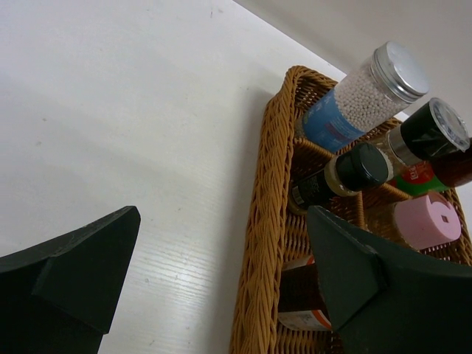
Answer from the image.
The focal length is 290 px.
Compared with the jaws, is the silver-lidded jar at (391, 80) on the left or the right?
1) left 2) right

2)

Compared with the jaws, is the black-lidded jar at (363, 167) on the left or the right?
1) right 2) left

1)

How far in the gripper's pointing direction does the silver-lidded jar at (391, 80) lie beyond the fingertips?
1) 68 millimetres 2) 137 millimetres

2)

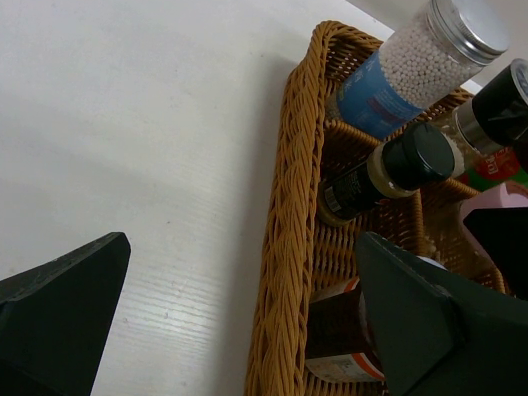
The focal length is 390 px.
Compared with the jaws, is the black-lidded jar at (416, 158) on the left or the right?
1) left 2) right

2)

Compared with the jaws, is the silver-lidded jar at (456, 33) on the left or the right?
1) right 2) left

1)

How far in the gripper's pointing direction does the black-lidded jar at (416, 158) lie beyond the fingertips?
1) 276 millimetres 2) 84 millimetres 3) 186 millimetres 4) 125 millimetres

2)

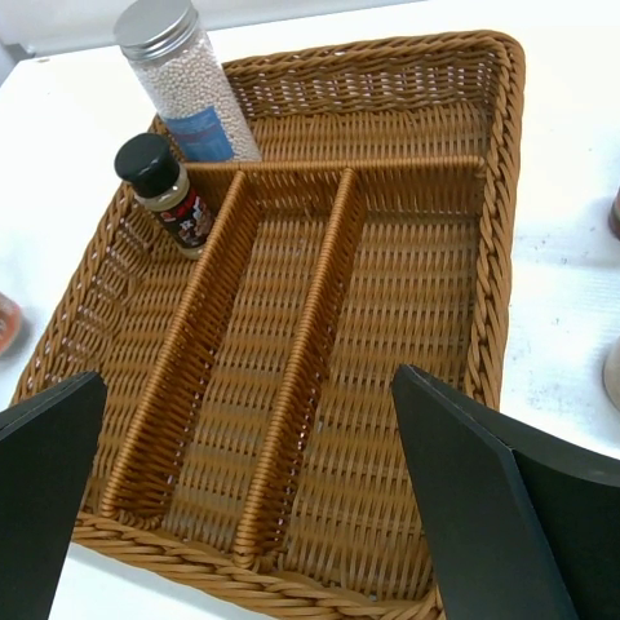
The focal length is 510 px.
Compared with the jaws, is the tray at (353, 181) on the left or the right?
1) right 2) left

1)

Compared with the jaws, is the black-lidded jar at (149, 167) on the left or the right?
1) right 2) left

2)

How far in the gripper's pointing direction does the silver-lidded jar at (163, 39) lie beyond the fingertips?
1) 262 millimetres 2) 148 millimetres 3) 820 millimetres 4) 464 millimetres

1)

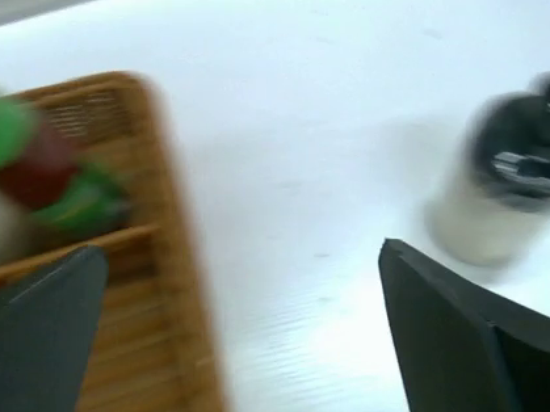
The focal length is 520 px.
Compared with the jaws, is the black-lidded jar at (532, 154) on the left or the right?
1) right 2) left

1)

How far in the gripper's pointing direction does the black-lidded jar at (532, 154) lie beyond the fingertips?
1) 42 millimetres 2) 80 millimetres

2)

